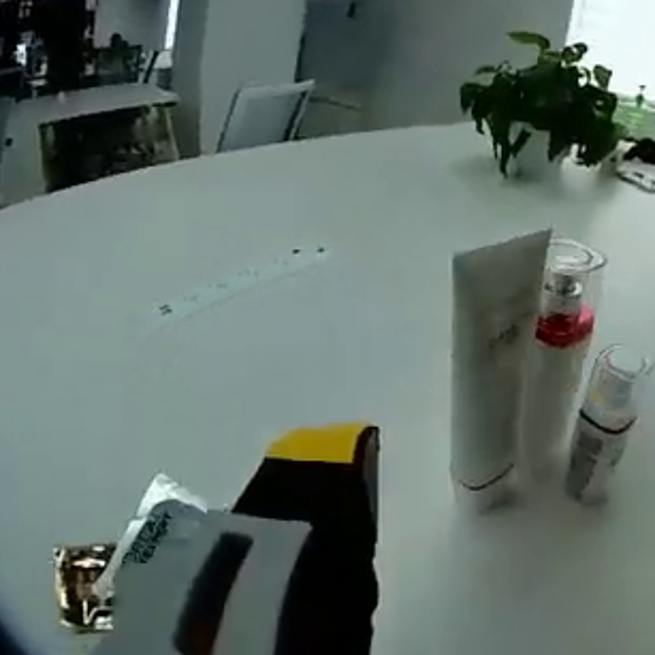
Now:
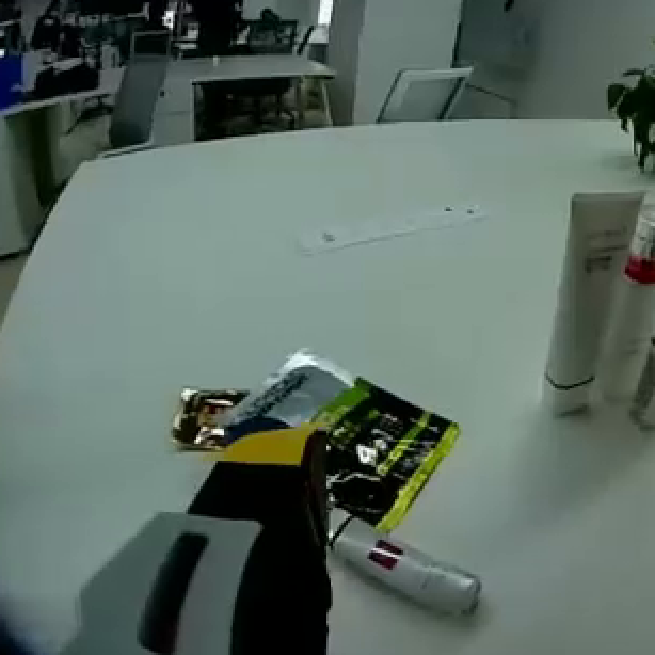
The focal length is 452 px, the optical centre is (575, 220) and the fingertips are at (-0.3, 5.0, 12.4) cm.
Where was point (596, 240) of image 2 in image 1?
[497, 311]
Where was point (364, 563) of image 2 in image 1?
out of view
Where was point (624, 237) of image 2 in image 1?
[530, 300]
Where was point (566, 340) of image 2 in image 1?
[473, 436]
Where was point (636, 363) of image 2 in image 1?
[564, 431]
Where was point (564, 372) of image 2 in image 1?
[477, 471]
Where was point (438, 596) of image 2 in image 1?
out of view
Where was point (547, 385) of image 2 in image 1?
[459, 486]
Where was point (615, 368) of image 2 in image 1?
[538, 440]
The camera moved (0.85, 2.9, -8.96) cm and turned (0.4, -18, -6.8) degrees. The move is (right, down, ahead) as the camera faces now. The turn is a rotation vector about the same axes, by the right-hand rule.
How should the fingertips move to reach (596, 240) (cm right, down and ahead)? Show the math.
Match in image 1: (497, 311)
Lens distortion: small
With the camera's turn undone = (497, 311) rotated by (-0.4, 18, 6.8) degrees = (629, 312)
Shift in y = 312 - 240 = 72 px
Pixels from centre = 312 - 220 = 92 px
Depth = (focal length * move down - pixels from centre * move ahead) / shift = (452 * 2.9 - 92 * (-8.96)) / 72 = (1310.8 - (-824.32)) / 72 = 2135.12 / 72 = 29.7 cm
Right of the camera = (x - centre x) * depth / focal length = (596 - 575) * 29.7 / 452 = 1.4 cm
Down from the camera = (y - centre y) * depth / focal length = (240 - 220) * 29.7 / 452 = 1.3 cm
From the fingertips = (right, down, depth) - fingertips = (1.4, 1.3, 29.7) - (-0.3, 5.0, 12.4) = (1.7, -3.7, 17.3) cm
Is that point where the fingertips would close? no
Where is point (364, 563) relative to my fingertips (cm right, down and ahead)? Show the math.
Match in image 1: out of view, so can't triangulate
Depth ~ 17.0 cm
Right of the camera ~ -11.4 cm
Down from the camera ~ 18.5 cm
From the fingertips = (right, down, depth) - fingertips = (-11.4, 18.5, 17.0) - (-0.3, 5.0, 12.4) = (-11.1, 13.5, 4.6) cm
Is that point where the fingertips would close? no
